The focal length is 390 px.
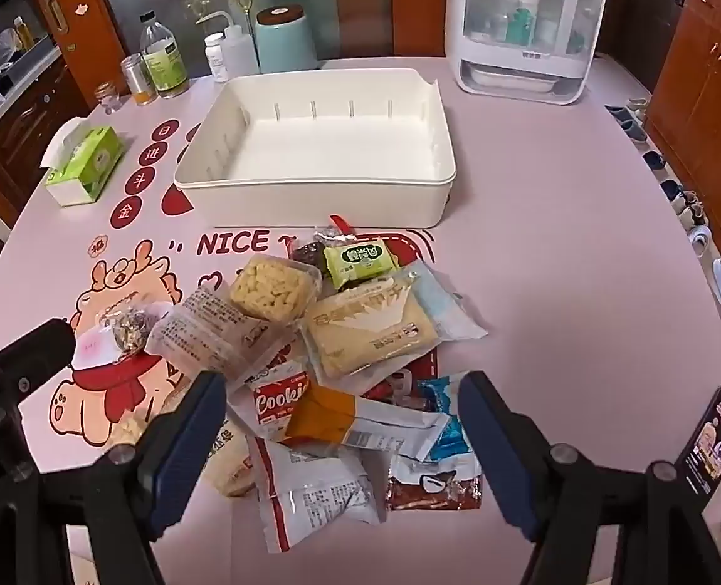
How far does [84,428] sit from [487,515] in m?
0.423

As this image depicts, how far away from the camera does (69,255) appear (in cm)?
45.1

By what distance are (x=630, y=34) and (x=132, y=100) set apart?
323.4 centimetres

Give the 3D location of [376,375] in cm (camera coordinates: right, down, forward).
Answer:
(1.4, 7.0, 31.7)

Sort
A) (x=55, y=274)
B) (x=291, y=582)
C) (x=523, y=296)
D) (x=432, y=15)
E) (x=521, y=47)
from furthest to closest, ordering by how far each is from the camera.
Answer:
(x=432, y=15)
(x=521, y=47)
(x=55, y=274)
(x=523, y=296)
(x=291, y=582)

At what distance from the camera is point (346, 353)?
1.028 ft

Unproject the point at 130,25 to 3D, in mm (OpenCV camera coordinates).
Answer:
(-496, -577, 568)

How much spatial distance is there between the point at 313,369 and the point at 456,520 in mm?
193

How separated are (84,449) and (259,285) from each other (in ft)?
0.911

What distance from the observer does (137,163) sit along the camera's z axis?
0.543 meters

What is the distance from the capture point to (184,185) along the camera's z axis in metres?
0.379

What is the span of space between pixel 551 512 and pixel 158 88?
85.8 cm

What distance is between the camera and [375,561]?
10.66 inches

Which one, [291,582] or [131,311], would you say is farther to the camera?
[131,311]

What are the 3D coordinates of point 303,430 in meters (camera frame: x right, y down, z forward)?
(-0.042, 0.103, 0.271)

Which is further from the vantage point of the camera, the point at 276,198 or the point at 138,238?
the point at 138,238

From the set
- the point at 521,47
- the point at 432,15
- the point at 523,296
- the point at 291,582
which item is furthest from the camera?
the point at 432,15

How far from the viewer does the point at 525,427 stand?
8.9cm

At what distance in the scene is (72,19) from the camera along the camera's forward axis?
504 mm

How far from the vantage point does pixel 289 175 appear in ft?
1.636

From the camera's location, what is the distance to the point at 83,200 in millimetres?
495

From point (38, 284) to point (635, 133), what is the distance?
2549 mm

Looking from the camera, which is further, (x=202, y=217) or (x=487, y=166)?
(x=487, y=166)
